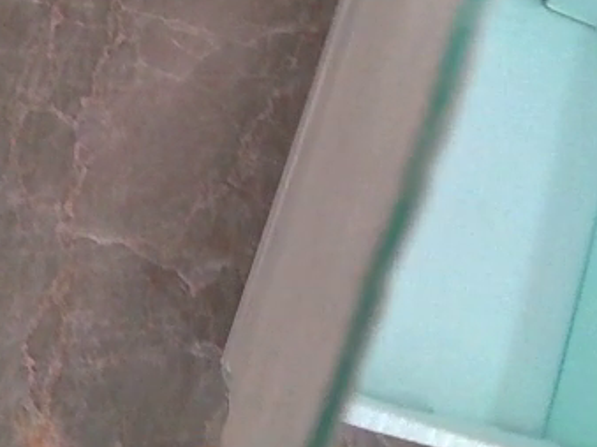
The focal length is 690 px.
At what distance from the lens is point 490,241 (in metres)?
0.221

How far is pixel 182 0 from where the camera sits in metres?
0.212

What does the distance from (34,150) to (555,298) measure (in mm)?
165

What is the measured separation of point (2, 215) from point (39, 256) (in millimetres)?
16

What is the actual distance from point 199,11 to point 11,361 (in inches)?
4.69

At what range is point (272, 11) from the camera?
0.712ft

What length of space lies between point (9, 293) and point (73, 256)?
0.068ft

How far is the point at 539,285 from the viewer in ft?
0.730

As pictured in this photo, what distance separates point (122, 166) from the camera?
0.203 m

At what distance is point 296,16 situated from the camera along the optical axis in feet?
0.716

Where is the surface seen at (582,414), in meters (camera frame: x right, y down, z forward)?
(0.080, 0.054, 0.206)

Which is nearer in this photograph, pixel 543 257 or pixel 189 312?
pixel 189 312

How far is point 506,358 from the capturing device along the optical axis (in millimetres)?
217

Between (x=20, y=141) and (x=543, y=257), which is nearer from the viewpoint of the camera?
(x=20, y=141)

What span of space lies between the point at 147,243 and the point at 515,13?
13.9 cm

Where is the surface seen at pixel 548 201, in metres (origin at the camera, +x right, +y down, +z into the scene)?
(0.078, -0.007, 0.227)

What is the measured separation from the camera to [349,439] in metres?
0.208

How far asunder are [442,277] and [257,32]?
0.095m

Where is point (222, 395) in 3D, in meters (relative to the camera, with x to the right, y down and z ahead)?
(-0.022, 0.050, 0.202)

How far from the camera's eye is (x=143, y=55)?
0.207 metres
